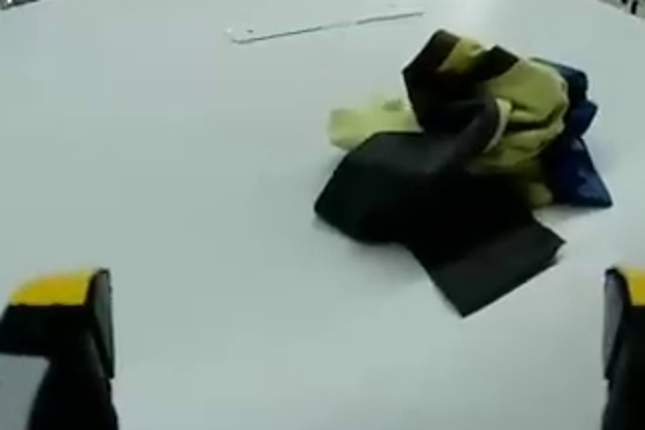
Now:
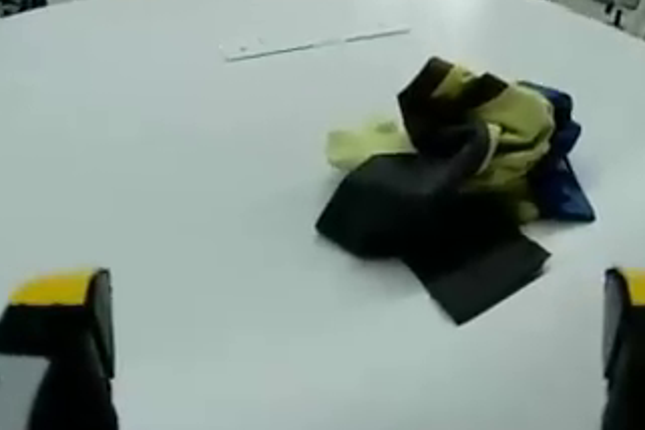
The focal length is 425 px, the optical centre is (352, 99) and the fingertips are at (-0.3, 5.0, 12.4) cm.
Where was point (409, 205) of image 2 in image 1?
[412, 184]
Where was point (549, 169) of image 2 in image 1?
[563, 150]
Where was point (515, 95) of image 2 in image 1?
[527, 70]
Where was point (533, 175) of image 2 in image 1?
[546, 156]
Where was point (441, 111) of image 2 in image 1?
[447, 85]
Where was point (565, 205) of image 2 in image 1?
[580, 189]
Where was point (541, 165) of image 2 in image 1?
[555, 145]
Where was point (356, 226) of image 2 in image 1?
[356, 207]
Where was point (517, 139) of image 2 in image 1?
[528, 117]
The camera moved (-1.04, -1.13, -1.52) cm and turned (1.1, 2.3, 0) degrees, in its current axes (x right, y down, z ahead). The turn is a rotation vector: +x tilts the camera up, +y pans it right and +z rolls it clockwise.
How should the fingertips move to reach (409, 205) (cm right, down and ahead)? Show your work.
In image 1: (412, 184)
Lens distortion: small
Corrected for the turn = (412, 184) rotated by (-1.1, -2.3, 0) degrees = (395, 192)
Parallax in x = 395 − 409 = -14 px
Pixels from centre = 395 − 352 = 43 px
Depth = (focal length × move right − pixels from centre × move ahead) / parallax = (425 × (-1.04) − 43 × (-1.52)) / (-14) = (-442 − (-65.36)) / (-14) = -376.64 / (-14) = 26.9 cm
Right of the camera ≈ 3.7 cm
Down from the camera ≈ 6.9 cm
Offset = (right, down, depth) − fingertips = (3.7, 6.9, 26.9) − (-0.3, 5.0, 12.4) = (4.0, 1.9, 14.5) cm
Would the fingertips close on that exact spot? no
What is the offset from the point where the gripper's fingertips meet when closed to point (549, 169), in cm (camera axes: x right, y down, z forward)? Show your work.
In image 1: (563, 150)
Lens distortion: too large to triangulate
Depth ≈ 30.4 cm
Right of the camera ≈ 15.5 cm
Down from the camera ≈ 5.5 cm
Offset = (right, down, depth) − fingertips = (15.5, 5.5, 30.4) − (-0.3, 5.0, 12.4) = (15.8, 0.5, 18.0) cm
Would the fingertips close on that exact spot? no
